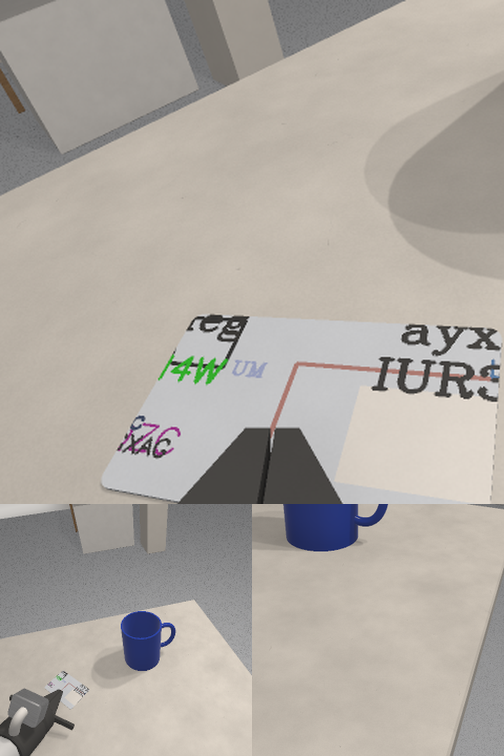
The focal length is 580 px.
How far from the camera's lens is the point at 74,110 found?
2504 millimetres

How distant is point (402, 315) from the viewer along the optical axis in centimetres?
14.8

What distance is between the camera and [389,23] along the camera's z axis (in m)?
0.316

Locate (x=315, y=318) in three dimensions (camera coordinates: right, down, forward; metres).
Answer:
(0.017, 0.018, 0.157)

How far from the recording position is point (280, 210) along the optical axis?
204mm

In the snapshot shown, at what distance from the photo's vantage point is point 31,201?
0.887 ft

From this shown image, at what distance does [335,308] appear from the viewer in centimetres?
15.8

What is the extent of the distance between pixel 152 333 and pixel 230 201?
6.6cm

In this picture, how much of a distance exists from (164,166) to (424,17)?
0.168 meters

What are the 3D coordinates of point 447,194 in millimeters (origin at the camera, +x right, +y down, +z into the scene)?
(63, -19, 182)

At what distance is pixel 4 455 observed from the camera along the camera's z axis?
15.5 centimetres

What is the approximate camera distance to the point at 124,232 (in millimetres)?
224

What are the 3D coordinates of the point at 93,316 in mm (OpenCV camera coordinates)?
(-50, 20, 189)

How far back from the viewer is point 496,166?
185 millimetres
